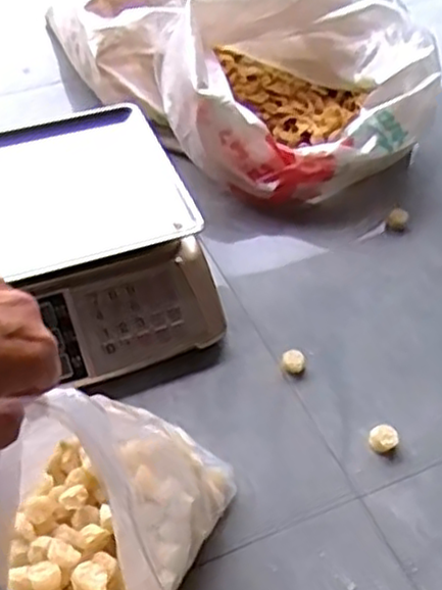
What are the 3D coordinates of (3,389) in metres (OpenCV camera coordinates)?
(-0.094, 0.041, 0.304)

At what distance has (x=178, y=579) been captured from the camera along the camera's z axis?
589 millimetres

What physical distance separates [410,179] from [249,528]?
21.44 inches

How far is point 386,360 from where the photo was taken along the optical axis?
0.852 metres

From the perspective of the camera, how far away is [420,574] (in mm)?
706

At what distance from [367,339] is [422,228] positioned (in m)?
0.201

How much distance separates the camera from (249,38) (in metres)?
1.077

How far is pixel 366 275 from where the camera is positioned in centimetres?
92.7

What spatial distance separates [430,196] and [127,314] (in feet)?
1.501

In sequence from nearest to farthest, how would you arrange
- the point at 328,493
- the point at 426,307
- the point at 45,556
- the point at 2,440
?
1. the point at 2,440
2. the point at 45,556
3. the point at 328,493
4. the point at 426,307

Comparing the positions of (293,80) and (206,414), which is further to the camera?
(293,80)

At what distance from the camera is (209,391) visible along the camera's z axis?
32.24 inches

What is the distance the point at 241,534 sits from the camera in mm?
713

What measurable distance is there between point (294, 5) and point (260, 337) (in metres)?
0.483

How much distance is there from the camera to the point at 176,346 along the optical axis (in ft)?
2.687

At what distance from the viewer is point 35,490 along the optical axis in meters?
0.621

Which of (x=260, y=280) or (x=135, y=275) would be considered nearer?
(x=135, y=275)

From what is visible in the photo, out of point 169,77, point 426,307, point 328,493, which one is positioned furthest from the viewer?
point 169,77

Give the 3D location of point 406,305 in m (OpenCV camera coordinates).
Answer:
(0.226, 0.015, 0.900)

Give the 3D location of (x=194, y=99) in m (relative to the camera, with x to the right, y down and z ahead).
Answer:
(-0.035, -0.246, 0.958)

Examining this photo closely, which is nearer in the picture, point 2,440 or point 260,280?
point 2,440

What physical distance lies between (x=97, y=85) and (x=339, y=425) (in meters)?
0.584

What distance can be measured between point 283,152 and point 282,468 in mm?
416
